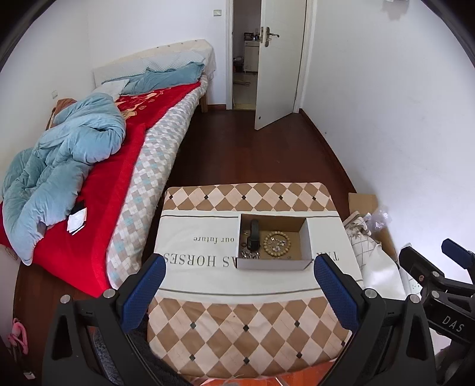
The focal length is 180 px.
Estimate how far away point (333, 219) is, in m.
0.530
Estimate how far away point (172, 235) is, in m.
0.487
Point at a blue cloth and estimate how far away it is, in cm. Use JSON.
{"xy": [142, 83], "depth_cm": 138.6}
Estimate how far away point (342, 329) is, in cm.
31.4
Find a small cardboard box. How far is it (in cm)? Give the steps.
Position in the image: (297, 236)
Endpoints: (273, 270), (276, 215)
Size in the image = √((276 - 273)² + (270 - 215)²) = 55 px
Physical size ≈ 13.9 cm
Distance from the camera = focal length × physical size / size in the image = 180 × 13.9 / 55 = 45.5 cm
